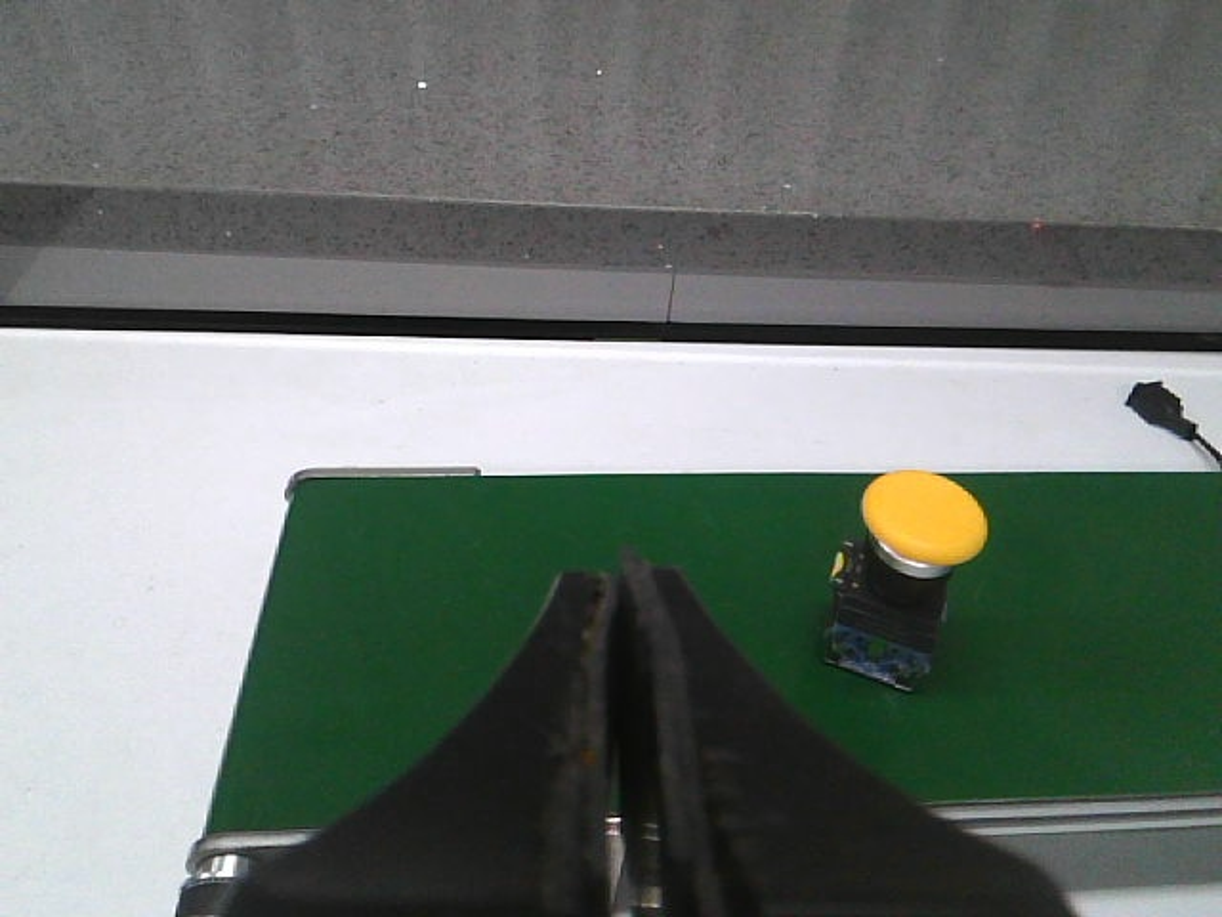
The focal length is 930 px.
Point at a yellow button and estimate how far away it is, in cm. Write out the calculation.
Pixel: (919, 511)
Edge pixels: (863, 517), (984, 517)
Apparent span = 984 - 863 = 121 px
Physical span ≈ 3.8 cm
Distance from the camera = focal length · physical span / apparent span = 930 · 3.8 / 121 = 29.2 cm
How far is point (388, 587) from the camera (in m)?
0.356
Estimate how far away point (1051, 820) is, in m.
0.309
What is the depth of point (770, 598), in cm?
36.1
